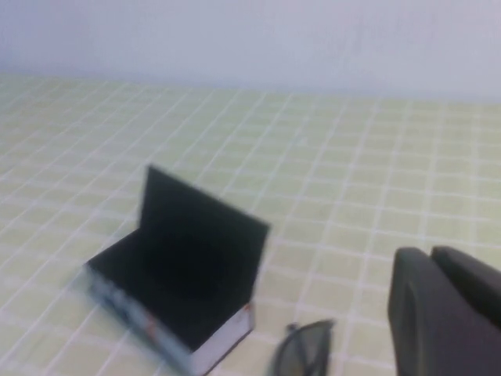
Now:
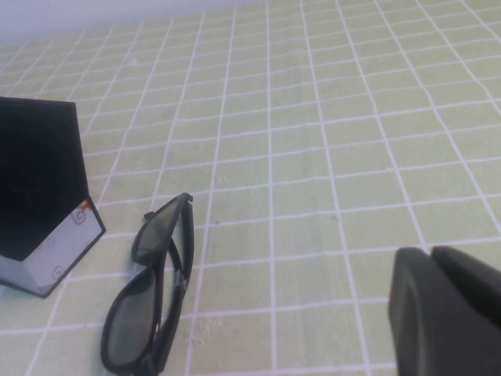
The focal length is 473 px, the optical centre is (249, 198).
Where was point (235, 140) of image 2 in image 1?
[382, 265]
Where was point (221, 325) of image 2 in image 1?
out of view
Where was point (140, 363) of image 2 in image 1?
out of view
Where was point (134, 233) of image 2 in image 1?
[276, 341]
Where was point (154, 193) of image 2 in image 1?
[299, 301]
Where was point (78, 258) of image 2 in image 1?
[228, 349]
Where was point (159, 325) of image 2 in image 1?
out of view
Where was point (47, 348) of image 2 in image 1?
out of view
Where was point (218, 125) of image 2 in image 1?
[368, 241]
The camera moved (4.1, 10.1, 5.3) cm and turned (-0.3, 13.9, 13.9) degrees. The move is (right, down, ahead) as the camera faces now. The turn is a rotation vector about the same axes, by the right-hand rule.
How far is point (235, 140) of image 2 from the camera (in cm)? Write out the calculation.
In image 1: (382, 265)
Lens distortion: small
Corrected for the turn = (382, 265) rotated by (0.3, -13.9, -13.9) degrees = (276, 241)
Disparity in y = 241 − 140 = 101 px
Pixels from centre = 241 − 198 = 43 px
Depth = (focal length × move down − pixels from centre × move ahead) / disparity = (473 × 10.1 − 43 × 5.3) / 101 = (4777.3 − 227.9) / 101 = 4549.4 / 101 = 45.0 cm
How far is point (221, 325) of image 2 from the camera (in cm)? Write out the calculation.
In image 1: out of view, so can't triangulate
Depth by eye ≈ 29.4 cm
